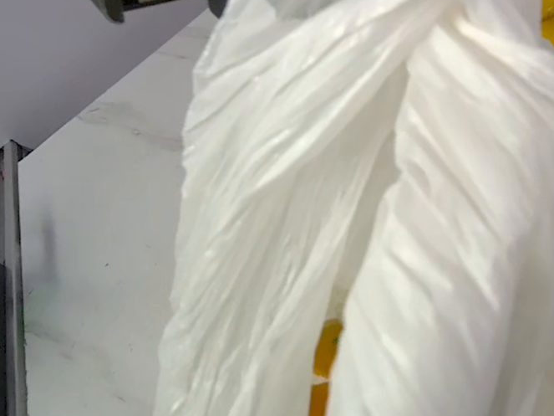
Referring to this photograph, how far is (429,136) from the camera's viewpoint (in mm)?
68

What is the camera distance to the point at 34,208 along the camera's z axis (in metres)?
0.661

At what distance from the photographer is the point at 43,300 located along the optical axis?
0.561 metres

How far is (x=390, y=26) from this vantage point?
0.233 feet

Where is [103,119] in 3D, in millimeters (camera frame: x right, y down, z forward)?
(-189, -100, 692)

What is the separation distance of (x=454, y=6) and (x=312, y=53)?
0.071 ft

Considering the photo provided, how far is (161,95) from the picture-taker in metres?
0.653

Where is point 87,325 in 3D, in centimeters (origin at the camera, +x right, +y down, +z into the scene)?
(-14.1, 8.0, 51.2)

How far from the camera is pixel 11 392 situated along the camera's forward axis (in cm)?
51.3

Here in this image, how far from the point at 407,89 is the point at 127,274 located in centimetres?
47.0

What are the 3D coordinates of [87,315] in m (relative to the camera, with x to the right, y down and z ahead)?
(-0.144, 0.075, 0.519)

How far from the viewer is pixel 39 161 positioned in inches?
28.18

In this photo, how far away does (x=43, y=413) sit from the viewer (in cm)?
48.3

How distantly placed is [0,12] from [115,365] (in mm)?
447

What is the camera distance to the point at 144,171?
589mm

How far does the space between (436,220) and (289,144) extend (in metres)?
0.027
